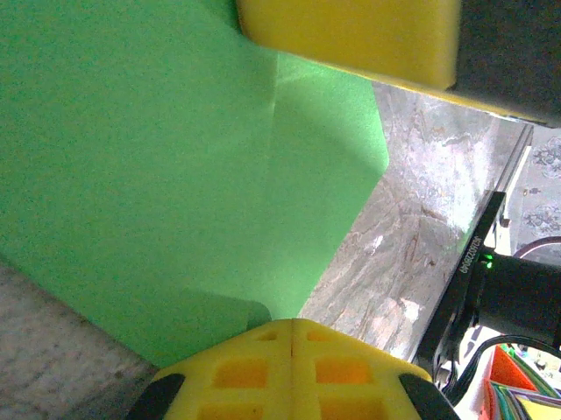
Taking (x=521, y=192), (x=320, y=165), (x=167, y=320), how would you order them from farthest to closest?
(x=521, y=192), (x=320, y=165), (x=167, y=320)

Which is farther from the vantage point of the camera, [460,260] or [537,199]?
[537,199]

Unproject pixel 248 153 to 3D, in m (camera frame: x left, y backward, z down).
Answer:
(0.008, -0.076, -0.013)

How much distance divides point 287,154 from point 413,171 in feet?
0.293

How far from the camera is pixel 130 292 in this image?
6.1cm

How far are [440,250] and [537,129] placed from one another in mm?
384

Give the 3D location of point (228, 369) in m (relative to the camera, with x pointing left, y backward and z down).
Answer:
(0.012, -0.071, 0.033)

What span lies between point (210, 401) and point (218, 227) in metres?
0.033

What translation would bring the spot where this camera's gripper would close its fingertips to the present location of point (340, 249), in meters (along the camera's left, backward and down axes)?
(-0.018, -0.024, -0.022)

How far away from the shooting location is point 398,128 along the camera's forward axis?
0.438 ft

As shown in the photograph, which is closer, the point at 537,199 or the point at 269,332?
the point at 269,332

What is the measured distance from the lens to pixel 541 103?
0.050 meters

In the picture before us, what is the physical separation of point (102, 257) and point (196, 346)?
0.031m

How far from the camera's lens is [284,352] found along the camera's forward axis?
7.2cm

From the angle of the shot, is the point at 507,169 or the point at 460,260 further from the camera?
the point at 507,169

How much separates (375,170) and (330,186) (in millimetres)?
30

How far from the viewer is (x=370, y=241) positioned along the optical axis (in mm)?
133

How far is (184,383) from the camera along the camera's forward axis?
61 millimetres

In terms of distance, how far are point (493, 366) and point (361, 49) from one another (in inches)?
27.62

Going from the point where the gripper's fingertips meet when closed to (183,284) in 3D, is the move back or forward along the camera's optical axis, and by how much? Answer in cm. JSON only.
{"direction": "back", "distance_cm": 2.4}

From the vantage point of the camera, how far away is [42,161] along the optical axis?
47 mm

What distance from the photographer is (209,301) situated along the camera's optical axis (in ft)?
0.247

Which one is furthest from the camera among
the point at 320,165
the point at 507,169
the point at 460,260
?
the point at 507,169

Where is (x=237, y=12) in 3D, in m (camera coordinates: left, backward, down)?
(0.009, -0.065, -0.038)

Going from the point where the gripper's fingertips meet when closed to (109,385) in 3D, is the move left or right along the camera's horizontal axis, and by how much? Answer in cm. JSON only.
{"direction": "left", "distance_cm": 3.3}

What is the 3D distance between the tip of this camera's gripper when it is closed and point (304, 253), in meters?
0.024

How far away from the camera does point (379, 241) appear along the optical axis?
14.0 centimetres
